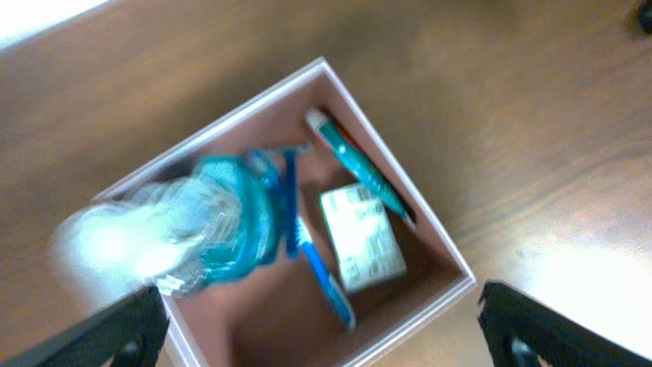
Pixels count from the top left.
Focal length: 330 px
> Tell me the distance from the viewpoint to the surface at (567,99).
The estimated depth of the surface at (567,99) from the camera is 33.5 cm.
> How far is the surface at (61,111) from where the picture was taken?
From where the picture was taken, the surface at (61,111) is about 34.5 cm away.
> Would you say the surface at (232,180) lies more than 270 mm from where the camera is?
No
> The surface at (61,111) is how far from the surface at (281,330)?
Measured in 3D, the distance from the surface at (281,330) to the surface at (61,111) is 32.1 cm.
